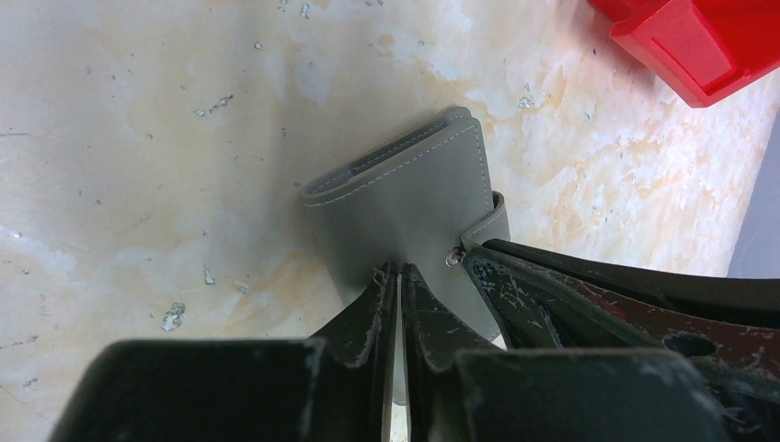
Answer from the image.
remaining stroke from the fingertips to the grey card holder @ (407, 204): 0.6 in
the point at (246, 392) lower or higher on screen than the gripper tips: lower
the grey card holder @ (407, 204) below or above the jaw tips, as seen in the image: above
